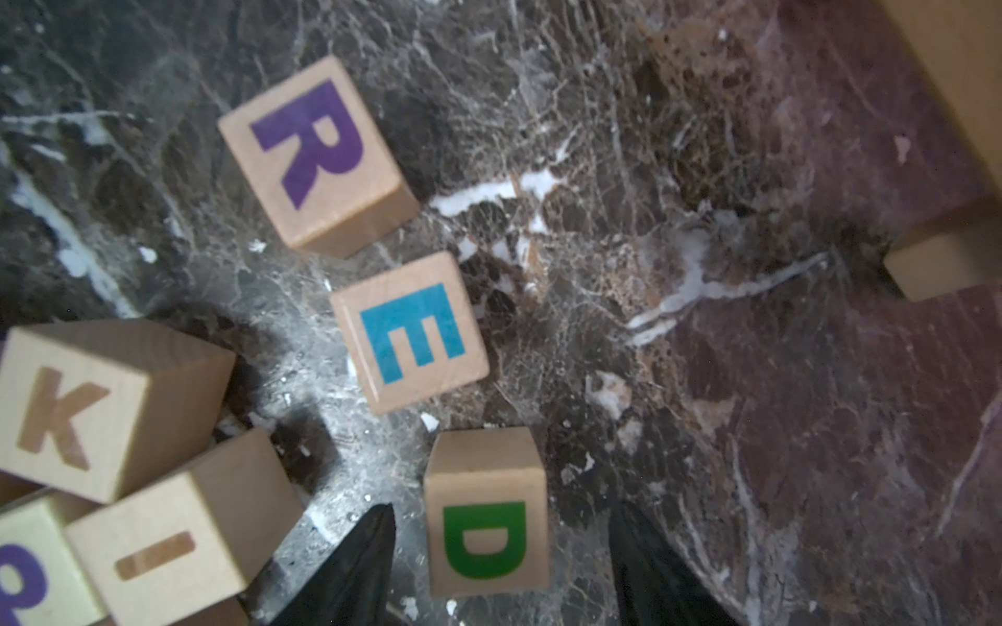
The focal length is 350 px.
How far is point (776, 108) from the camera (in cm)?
11.1
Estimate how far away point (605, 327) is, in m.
0.113
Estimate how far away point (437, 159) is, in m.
0.106
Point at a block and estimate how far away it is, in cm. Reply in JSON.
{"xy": [304, 140], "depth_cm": 7.5}
